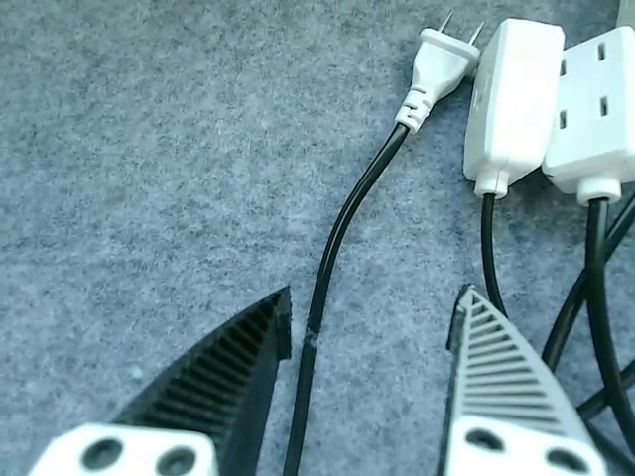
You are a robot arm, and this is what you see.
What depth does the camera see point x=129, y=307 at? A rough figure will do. 6 inches.
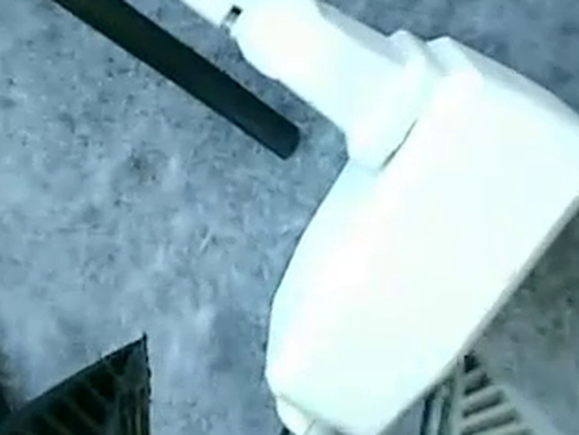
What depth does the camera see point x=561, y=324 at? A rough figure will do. 5 inches.
